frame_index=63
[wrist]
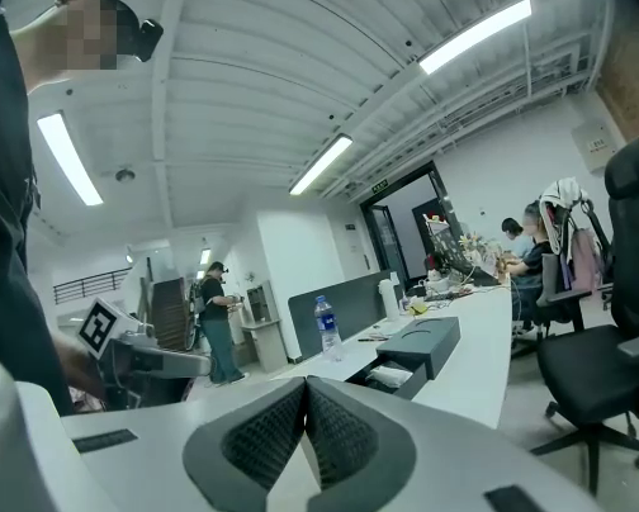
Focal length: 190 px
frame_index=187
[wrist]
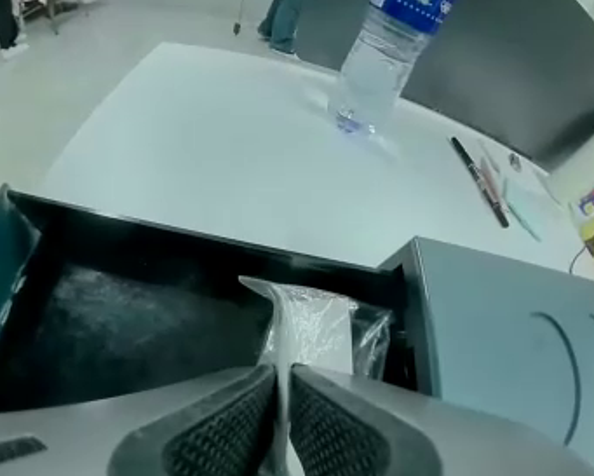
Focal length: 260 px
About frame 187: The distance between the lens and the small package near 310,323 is 0.13 metres.
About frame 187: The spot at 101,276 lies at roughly 0.14 metres from the camera.
